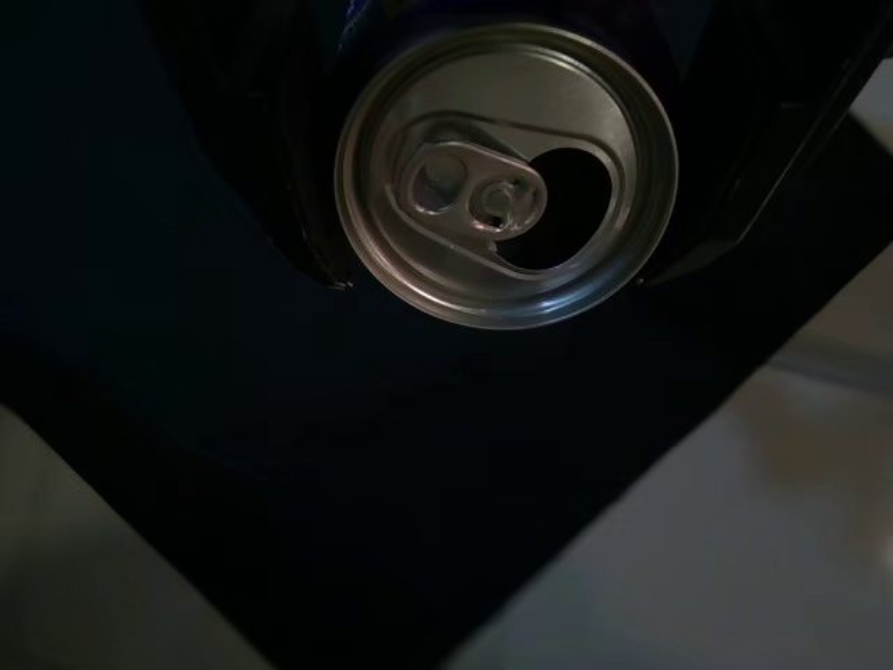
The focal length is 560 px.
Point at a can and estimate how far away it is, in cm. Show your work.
Pixel: (507, 161)
Opposite edges: (335, 164), (677, 164)
Apparent size = 677 − 335 = 342 px
True size ≈ 4.9 cm
Distance = focal length × true size ÷ apparent size = 560 × 4.9 ÷ 342 = 8.0 cm
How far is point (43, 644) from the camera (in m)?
0.824
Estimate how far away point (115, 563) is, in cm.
79.5
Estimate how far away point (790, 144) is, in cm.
6.9
